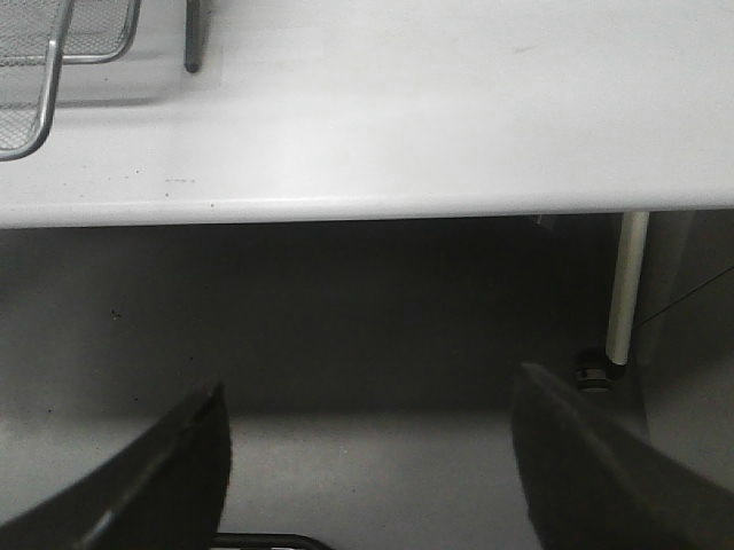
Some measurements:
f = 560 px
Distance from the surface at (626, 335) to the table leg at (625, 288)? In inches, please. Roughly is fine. 4 inches
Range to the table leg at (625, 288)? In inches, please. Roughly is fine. 34 inches
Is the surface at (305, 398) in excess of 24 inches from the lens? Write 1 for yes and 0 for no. 1
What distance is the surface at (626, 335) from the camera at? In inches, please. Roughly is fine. 36 inches
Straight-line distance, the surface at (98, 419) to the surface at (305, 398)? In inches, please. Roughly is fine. 15 inches
